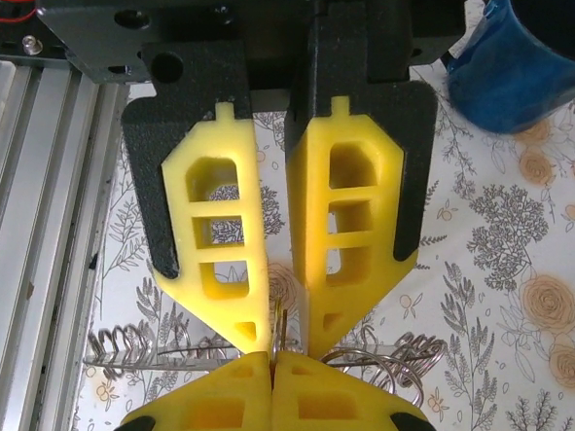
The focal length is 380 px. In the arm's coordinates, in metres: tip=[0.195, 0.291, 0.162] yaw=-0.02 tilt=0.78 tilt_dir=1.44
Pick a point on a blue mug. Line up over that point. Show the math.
Blue mug: at (521, 61)
Spot straight below the gripper: (243, 363)
Error right in the picture ≈ 0.172 m
Error up in the picture ≈ 0.176 m
Picture right, in the arm's axes = (cos(yaw), sin(yaw)) = (cos(-0.02), sin(-0.02)) = (1.000, -0.020)
Picture up, in the arm's axes = (-sin(yaw), cos(yaw)) = (0.020, 1.000)
Move = error right × picture right + error up × picture up = 0.172 × (1.000, -0.020) + 0.176 × (0.020, 1.000) = (0.176, 0.173) m
Target = tip + move = (0.195, 0.291) + (0.176, 0.173) = (0.371, 0.464) m
Length of the move = √(0.176² + 0.173²) = 0.247 m
Lined up before moving (within 0.02 m)? 0.247 ≥ 0.02, so no
